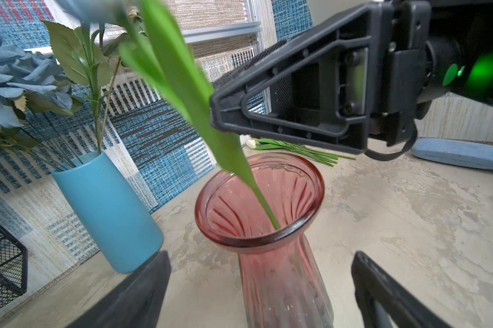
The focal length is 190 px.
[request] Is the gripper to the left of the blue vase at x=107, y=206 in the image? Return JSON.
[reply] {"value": false}
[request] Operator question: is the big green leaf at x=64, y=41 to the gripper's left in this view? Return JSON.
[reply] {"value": true}
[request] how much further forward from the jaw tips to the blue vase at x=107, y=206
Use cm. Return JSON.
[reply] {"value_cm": 19.0}
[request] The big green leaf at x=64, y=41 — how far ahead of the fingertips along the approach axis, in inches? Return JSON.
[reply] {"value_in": 9.6}
